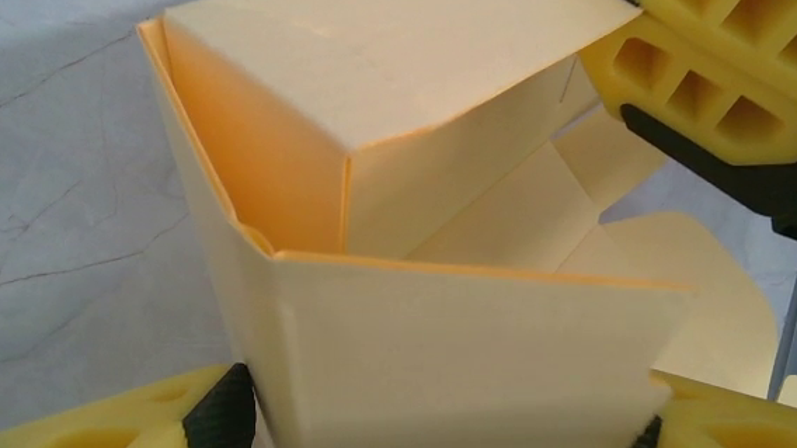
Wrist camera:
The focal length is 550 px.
the paper box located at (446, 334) distance from fingertips: 3.7 centimeters
